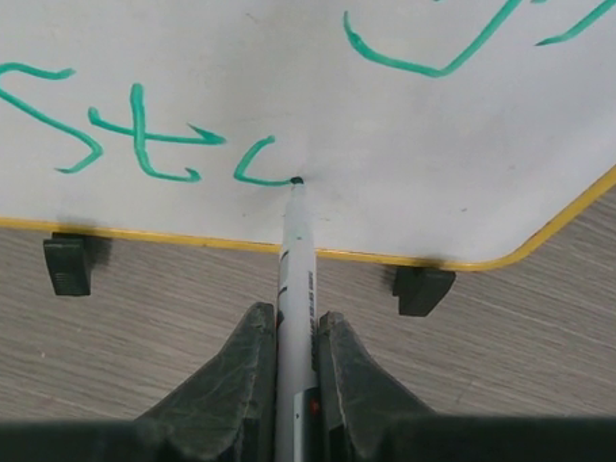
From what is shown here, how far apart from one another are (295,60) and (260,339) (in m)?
0.066

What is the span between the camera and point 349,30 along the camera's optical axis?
13.1cm

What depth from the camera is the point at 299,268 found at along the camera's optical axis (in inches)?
5.88

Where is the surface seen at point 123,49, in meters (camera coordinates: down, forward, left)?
(-0.042, 0.138, 0.043)

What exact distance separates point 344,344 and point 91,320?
0.172 m

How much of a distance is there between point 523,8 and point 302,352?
86 mm

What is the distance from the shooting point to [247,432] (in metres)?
0.075

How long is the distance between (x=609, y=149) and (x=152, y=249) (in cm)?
17.6

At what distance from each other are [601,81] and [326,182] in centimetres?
8.2

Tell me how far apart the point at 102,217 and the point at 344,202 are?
0.087m

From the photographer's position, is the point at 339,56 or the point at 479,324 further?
the point at 479,324

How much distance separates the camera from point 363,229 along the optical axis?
21.3 centimetres

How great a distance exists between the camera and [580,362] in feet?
0.962

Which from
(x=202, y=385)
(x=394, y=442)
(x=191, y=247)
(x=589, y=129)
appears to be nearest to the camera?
(x=394, y=442)

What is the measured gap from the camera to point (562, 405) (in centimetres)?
29.8

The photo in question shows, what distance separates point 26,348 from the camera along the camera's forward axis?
0.251 meters

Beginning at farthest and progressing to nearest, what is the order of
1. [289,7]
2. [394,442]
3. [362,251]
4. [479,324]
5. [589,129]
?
[479,324], [362,251], [589,129], [289,7], [394,442]

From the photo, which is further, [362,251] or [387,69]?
[362,251]

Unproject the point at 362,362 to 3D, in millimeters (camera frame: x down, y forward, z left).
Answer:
(23, 103, -10)

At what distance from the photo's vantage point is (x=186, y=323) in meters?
0.259

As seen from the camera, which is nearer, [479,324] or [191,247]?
[191,247]

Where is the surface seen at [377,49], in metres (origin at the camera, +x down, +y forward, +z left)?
(-0.042, 0.136, -0.016)

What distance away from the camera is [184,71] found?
0.473 ft
